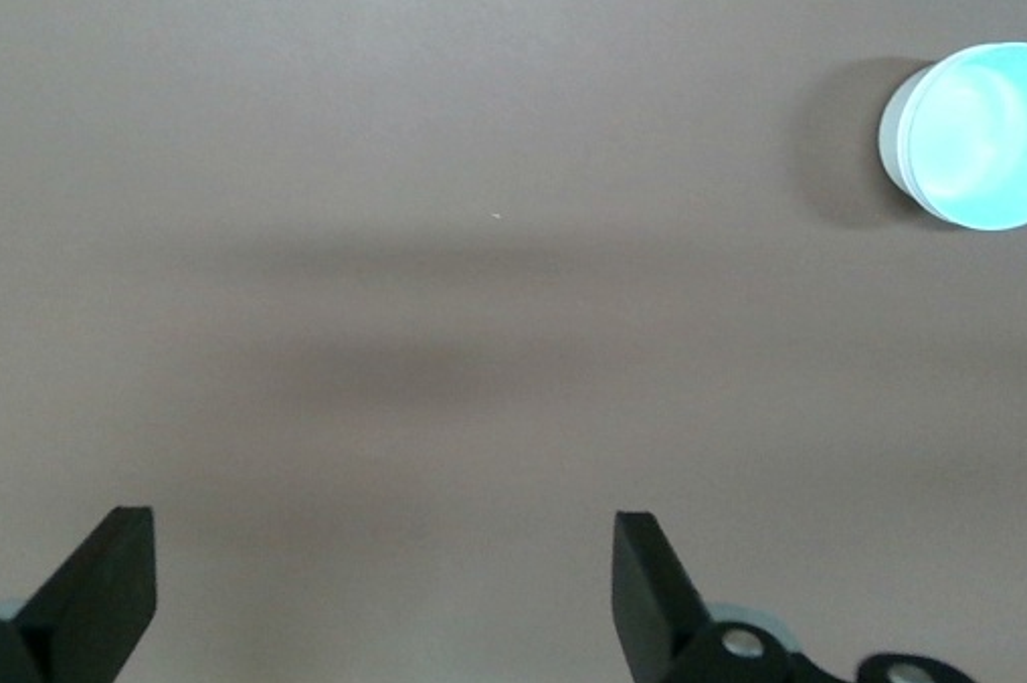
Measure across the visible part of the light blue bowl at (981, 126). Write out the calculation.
Physical size ≈ 12.2 cm
Edge pixels: (978, 47), (978, 229)
Size in pixels = 229 - 47 = 182 px
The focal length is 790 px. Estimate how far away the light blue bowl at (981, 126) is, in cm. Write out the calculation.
Distance = focal length * physical size / size in pixels = 790 * 12.2 / 182 = 53.0 cm
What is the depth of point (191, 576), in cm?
61.5
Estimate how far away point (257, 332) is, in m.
0.58
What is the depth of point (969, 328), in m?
0.57
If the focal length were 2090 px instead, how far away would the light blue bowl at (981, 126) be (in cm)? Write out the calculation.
Distance = focal length * physical size / size in pixels = 2090 * 12.2 / 182 = 140.1 cm
